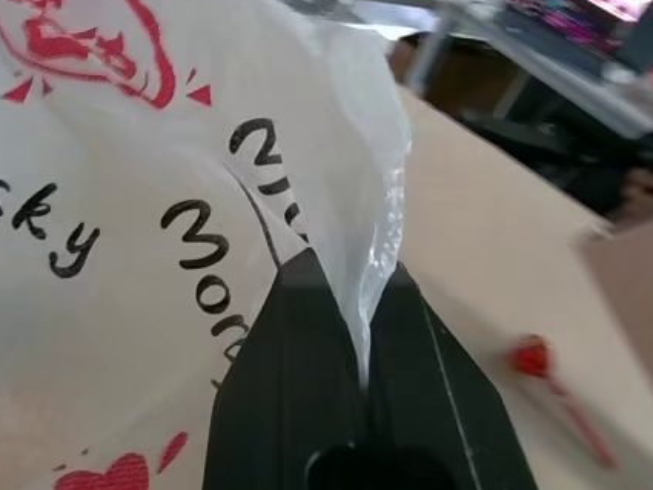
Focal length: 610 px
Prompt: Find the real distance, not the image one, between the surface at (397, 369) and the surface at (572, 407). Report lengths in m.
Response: 0.337 m

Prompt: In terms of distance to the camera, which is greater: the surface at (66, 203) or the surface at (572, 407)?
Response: the surface at (572, 407)

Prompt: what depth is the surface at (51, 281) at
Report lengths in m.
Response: 0.122 m

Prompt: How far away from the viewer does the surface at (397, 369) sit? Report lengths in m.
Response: 0.066 m

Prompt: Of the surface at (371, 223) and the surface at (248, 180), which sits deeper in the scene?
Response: the surface at (248, 180)

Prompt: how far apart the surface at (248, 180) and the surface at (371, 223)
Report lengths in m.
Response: 0.049 m

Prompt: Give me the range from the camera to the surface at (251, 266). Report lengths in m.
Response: 0.113 m

